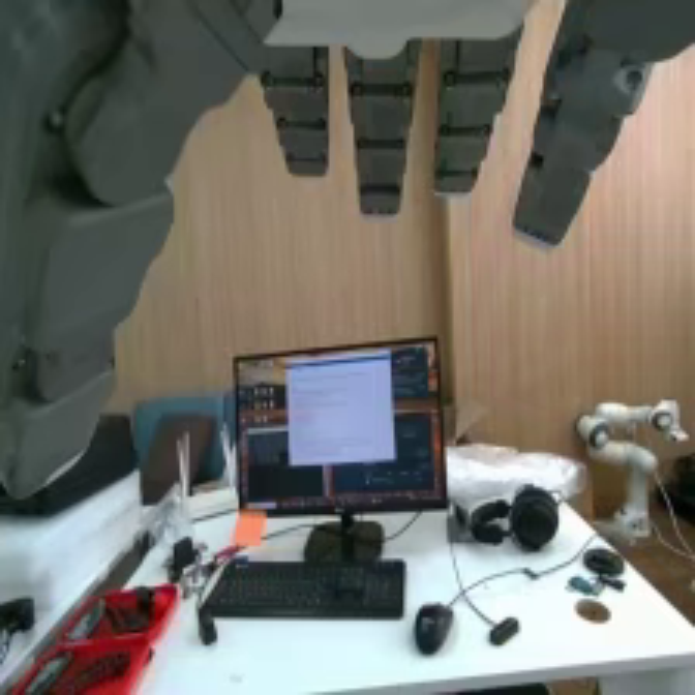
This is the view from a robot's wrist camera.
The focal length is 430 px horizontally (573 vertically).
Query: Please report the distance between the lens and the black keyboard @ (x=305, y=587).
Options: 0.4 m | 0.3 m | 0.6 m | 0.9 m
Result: 0.9 m
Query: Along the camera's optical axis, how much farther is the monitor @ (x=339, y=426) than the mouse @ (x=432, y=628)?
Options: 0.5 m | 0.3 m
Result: 0.3 m
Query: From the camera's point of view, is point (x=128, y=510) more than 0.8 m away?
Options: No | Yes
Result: Yes
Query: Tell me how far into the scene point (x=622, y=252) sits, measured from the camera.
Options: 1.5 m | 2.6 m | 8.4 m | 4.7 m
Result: 2.6 m
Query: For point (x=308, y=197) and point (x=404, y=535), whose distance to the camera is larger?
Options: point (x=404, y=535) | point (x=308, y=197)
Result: point (x=308, y=197)
